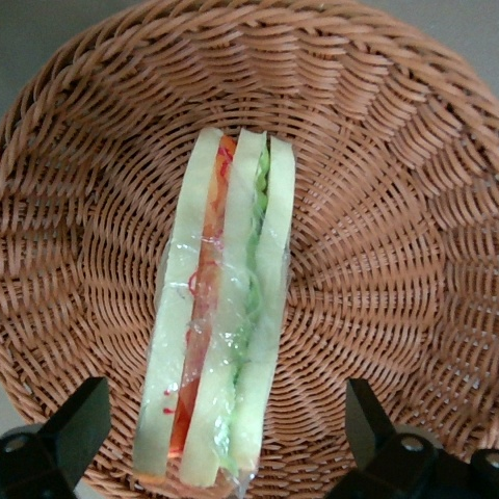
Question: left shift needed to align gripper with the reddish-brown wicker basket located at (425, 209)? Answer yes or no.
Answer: No.

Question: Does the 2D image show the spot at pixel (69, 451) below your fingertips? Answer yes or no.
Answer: Yes.

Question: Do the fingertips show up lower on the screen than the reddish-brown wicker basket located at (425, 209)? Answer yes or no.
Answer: Yes.

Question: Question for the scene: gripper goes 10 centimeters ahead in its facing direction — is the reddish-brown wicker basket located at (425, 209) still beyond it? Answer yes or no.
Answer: No.

